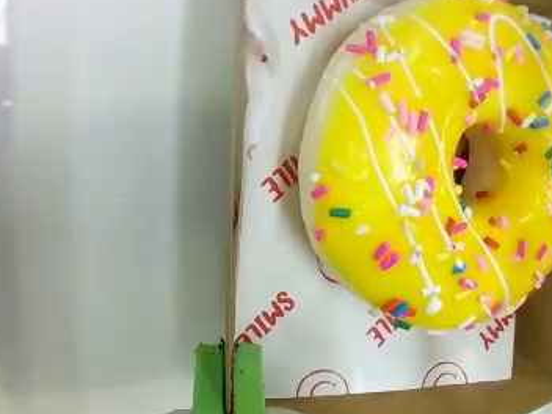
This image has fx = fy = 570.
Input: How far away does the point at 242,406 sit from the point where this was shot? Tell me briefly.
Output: Roughly 11.2 cm from the viewpoint.
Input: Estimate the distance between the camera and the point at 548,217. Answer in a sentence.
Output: Its depth is about 15.8 cm.
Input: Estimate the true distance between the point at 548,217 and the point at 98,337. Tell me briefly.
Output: 13.9 cm
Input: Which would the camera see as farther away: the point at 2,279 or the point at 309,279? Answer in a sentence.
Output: The point at 309,279 is more distant.
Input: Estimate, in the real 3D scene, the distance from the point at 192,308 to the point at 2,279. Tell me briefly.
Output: About 5.7 cm, straight-line.
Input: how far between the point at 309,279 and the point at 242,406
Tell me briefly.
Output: 6.1 cm or so.
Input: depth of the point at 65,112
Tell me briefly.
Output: Close to 13.8 cm.
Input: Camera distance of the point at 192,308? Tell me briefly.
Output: Depth: 16.7 cm.
